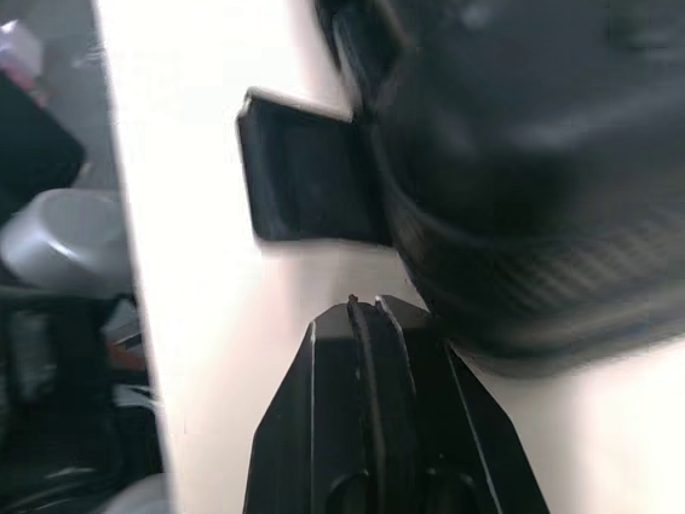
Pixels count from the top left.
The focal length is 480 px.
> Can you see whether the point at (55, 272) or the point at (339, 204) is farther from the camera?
the point at (55, 272)
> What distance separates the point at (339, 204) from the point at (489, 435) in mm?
~43 mm
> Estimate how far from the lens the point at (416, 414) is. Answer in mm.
~63 mm
